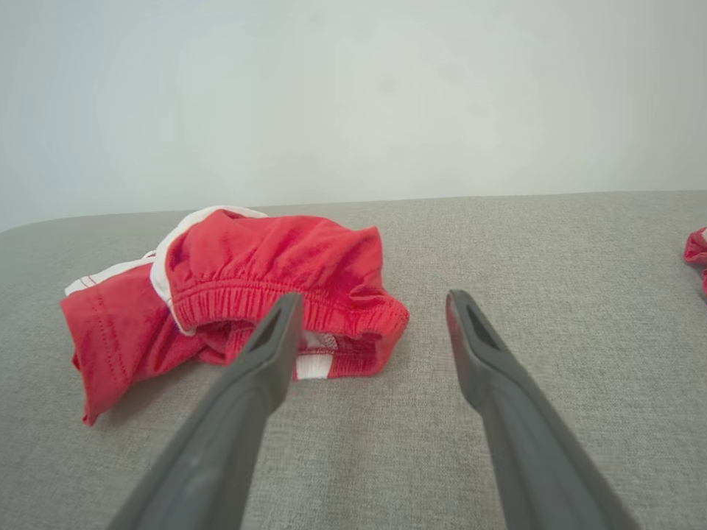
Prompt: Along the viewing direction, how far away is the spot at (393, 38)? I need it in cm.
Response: About 48.8 centimeters

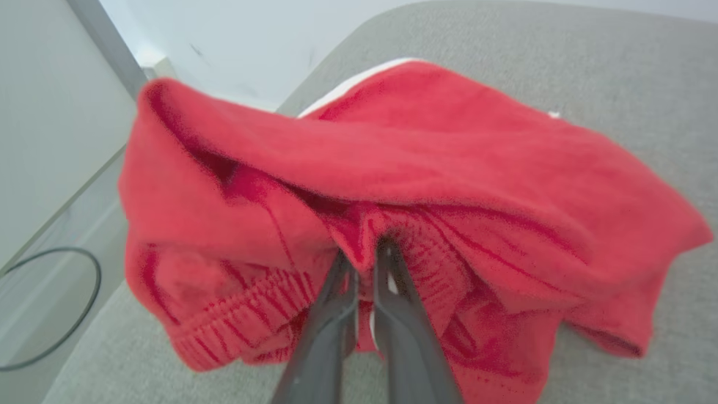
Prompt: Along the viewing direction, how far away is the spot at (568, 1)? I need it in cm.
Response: About 41.7 centimeters

